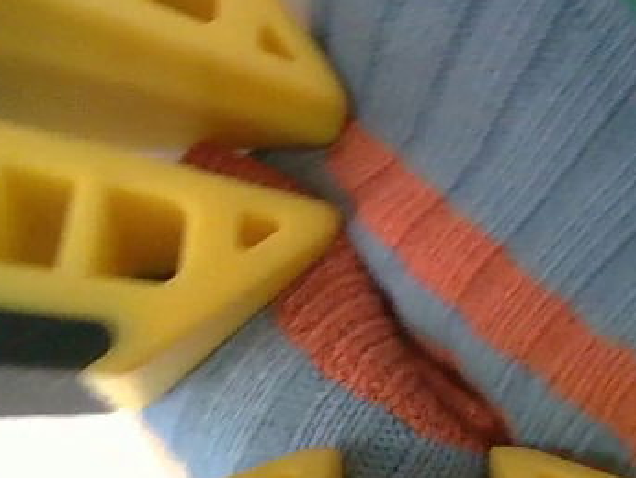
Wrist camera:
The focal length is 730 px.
Q: How far is the spot at pixel (x=613, y=252) from me, looking through this camera? I need it in cm. Round it. Leave out the unit.
A: 8
Q: I need to know: is the spot at pixel (x=300, y=173) nearer the camera than the spot at pixel (x=256, y=212) is?
A: no
Q: depth from camera for the spot at pixel (x=164, y=385)
I need it in cm. Round it. Leave out the unit.
A: 10
Q: Tell me how far it is between the spot at pixel (x=269, y=304) and the spot at pixel (x=300, y=173). I need it in cm. Round it. Leave out the unit.
A: 2
